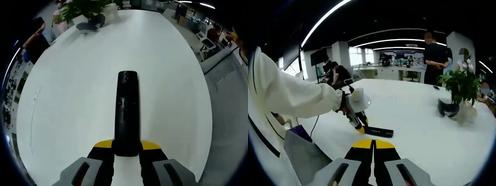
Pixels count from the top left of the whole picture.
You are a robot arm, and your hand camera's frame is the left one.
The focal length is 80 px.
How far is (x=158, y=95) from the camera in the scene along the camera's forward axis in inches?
6.02

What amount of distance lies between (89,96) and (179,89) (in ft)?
0.632

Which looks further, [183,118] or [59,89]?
[59,89]

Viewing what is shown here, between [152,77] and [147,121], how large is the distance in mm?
92

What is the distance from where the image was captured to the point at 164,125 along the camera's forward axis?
13.2 centimetres

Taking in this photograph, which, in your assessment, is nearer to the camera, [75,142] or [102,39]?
[75,142]

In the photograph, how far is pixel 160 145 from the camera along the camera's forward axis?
0.395 feet

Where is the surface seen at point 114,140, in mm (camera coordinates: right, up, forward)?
(-19, -57, 102)

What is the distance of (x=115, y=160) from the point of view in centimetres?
11.4

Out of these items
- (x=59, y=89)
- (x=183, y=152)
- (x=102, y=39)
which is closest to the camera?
(x=183, y=152)

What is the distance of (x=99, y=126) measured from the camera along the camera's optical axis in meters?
0.136

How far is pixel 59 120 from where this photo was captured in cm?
13.9

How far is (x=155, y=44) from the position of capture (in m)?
0.213

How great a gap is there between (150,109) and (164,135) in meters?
0.055

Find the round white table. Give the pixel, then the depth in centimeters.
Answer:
[78, 85], 16.8 centimeters

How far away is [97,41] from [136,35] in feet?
0.477

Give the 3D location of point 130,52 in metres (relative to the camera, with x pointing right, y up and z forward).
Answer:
(0.006, 0.128, 0.198)

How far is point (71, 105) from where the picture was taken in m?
0.151
